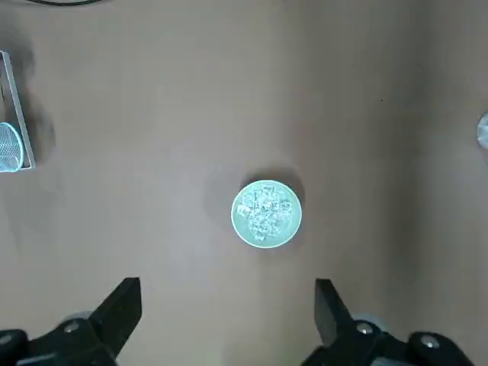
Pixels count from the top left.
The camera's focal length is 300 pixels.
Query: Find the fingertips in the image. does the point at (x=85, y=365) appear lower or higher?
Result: Lower.
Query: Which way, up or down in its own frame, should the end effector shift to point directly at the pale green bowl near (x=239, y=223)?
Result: Down.
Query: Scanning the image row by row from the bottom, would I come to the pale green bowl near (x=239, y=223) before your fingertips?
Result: No.
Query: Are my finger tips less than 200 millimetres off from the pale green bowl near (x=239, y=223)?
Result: No.
